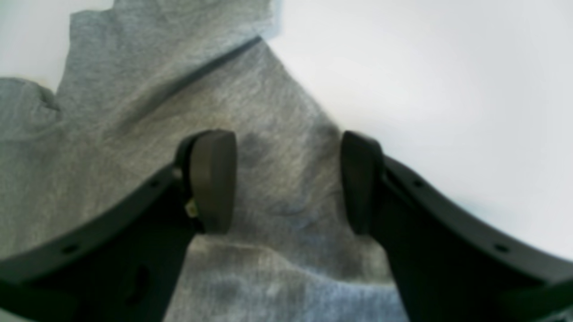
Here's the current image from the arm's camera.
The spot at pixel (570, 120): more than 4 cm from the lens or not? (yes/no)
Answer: yes
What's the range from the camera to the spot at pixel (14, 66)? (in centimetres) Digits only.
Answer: 19.4
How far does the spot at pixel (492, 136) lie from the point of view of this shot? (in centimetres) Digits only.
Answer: 10.6
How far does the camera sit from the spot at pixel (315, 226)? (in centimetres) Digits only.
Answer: 11.2
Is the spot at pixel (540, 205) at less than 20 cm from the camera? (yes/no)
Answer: yes
